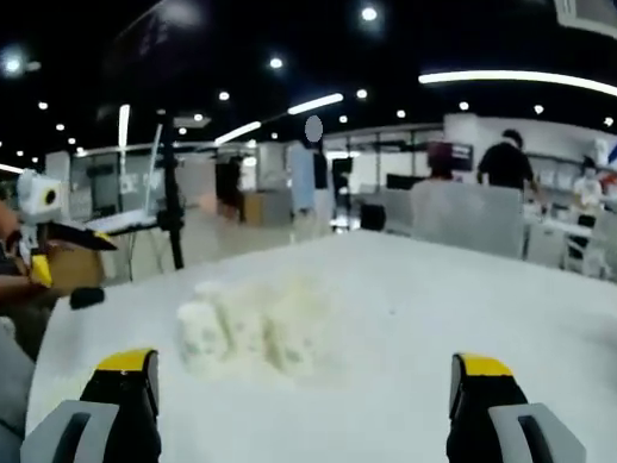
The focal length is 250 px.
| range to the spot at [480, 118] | 3606 mm |
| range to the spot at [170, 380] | 233 mm |
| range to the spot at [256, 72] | 3268 mm |
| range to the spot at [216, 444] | 157 mm |
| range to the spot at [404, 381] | 244 mm |
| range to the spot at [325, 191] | 2297 mm |
